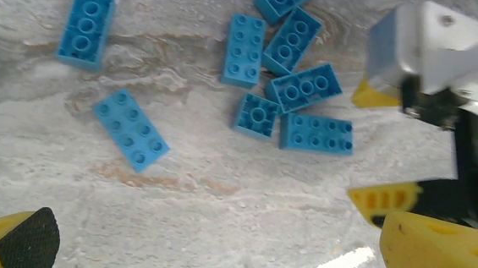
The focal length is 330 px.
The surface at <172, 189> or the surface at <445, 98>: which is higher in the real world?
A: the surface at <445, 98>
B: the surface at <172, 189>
A
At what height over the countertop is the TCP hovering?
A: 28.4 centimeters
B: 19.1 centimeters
B
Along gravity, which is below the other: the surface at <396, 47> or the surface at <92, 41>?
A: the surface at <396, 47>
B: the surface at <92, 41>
B
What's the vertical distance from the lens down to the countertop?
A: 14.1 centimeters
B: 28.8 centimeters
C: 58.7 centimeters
B
